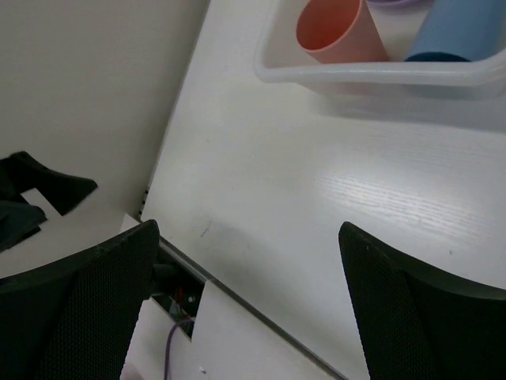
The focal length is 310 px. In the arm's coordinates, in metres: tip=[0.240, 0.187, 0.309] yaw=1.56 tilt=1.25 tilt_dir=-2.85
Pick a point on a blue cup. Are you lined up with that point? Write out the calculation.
Blue cup: at (461, 29)
Where the gripper would land if lowered vertically: (423, 252)
Error right in the picture ≈ 0.081 m
Error up in the picture ≈ 0.213 m
Picture right, in the arm's axes = (cos(yaw), sin(yaw)) = (cos(1.56), sin(1.56)) = (0.011, 1.000)
Picture up, in the arm's axes = (-sin(yaw), cos(yaw)) = (-1.000, 0.011)
Move = error right × picture right + error up × picture up = 0.081 × (0.011, 1.000) + 0.213 × (-1.000, 0.011) = (-0.212, 0.083) m
New position = tip + move = (0.240, 0.187) + (-0.212, 0.083) = (0.028, 0.270) m
Distance to move = √((-0.212)² + 0.083²) = 0.228 m
Lined up (within 0.02 m)? 0.228 ≥ 0.02, so no
